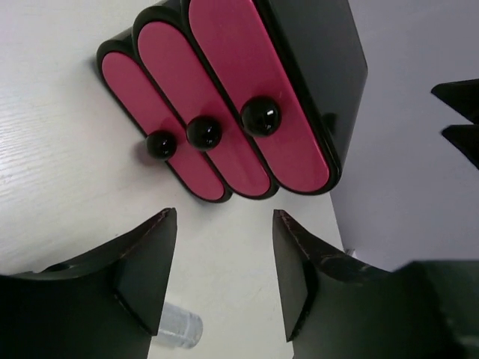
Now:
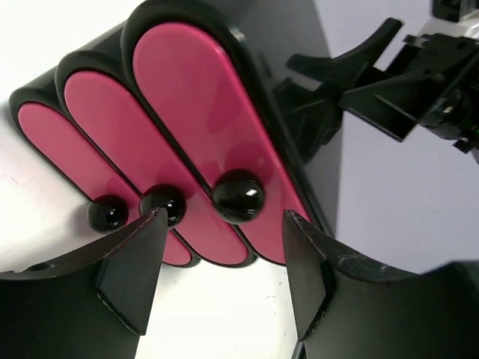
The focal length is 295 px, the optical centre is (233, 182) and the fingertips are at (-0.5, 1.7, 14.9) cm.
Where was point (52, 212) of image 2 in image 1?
[117, 146]
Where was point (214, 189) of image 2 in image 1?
[242, 113]
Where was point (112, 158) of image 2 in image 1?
[168, 96]
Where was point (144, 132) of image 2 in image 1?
[193, 70]
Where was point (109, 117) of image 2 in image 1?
[168, 58]
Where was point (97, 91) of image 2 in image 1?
[161, 38]
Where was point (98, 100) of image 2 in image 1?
[161, 45]
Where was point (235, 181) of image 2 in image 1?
[257, 103]
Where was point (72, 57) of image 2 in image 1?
[145, 12]
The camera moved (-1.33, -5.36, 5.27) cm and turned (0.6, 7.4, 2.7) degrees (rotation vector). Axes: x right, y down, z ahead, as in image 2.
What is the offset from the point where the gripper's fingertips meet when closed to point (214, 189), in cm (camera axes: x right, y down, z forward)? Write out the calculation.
Same point in image 1: (242, 113)
Lens distortion: small
Without the rotation = (242, 113) rotated by (-0.6, -7.4, -2.7) degrees = (201, 116)
Parallax in y = 116 - 189 = -73 px
Pixels from centre = 116 - 182 = -66 px
Depth = (focal length * move down - pixels from centre * move ahead) / parallax = (295 * (-5.36) - (-66) * 5.27) / (-73) = (-1581.2 - (-347.82)) / (-73) = -1233.38 / (-73) = 16.9 cm
Right of the camera = (x - centre x) * depth / focal length = (214 - 233) * 16.9 / 295 = -1.1 cm
Down from the camera = (y - centre y) * depth / focal length = (189 - 182) * 16.9 / 295 = 0.4 cm
From the fingertips = (right, down, depth) - fingertips = (-1.1, 0.4, 16.9) - (-0.5, 1.7, 14.9) = (-0.6, -1.3, 2.0) cm
Is that point where the fingertips would close? no
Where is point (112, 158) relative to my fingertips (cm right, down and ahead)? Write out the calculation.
Same point in image 1: (168, 96)
Lens distortion: small
Without the rotation = (168, 96) rotated by (-0.6, -7.4, -2.7) degrees = (123, 100)
Parallax in y = 100 - 158 = -58 px
Pixels from centre = 100 - 182 = -82 px
Depth = (focal length * move down - pixels from centre * move ahead) / parallax = (295 * (-5.36) - (-82) * 5.27) / (-58) = (-1581.2 - (-432.14)) / (-58) = -1149.06 / (-58) = 19.8 cm
Right of the camera = (x - centre x) * depth / focal length = (112 - 233) * 19.8 / 295 = -8.1 cm
Down from the camera = (y - centre y) * depth / focal length = (158 - 182) * 19.8 / 295 = -1.6 cm
From the fingertips = (right, down, depth) - fingertips = (-8.1, -1.6, 19.8) - (-0.5, 1.7, 14.9) = (-7.6, -3.3, 4.9) cm
Is that point where the fingertips would close? no
